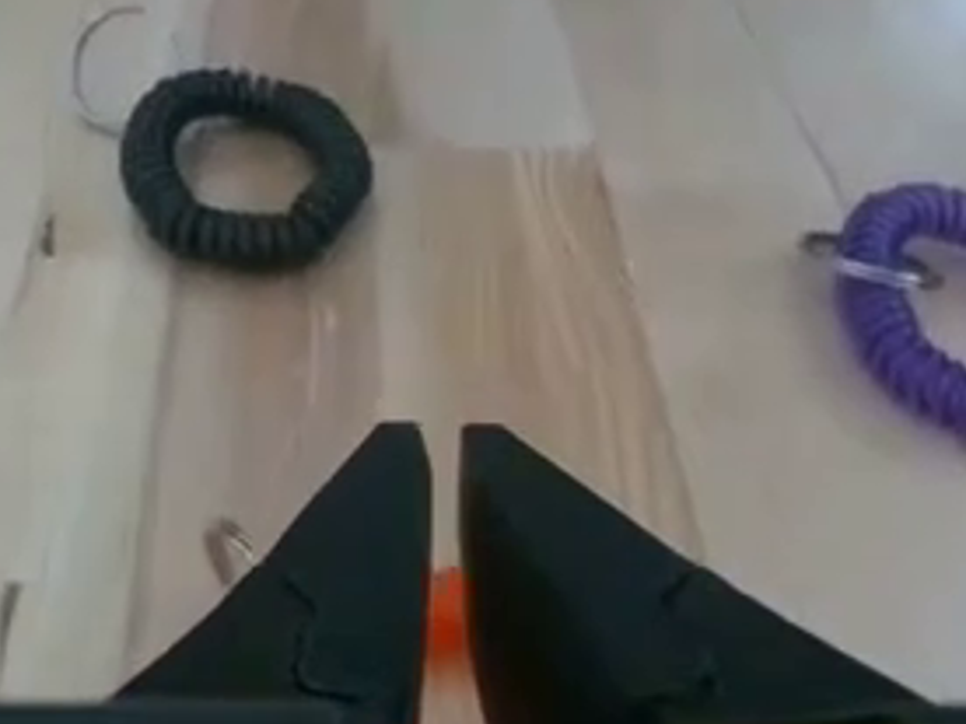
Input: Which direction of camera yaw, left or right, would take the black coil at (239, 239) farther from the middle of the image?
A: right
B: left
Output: A
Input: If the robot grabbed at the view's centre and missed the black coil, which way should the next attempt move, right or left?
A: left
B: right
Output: A
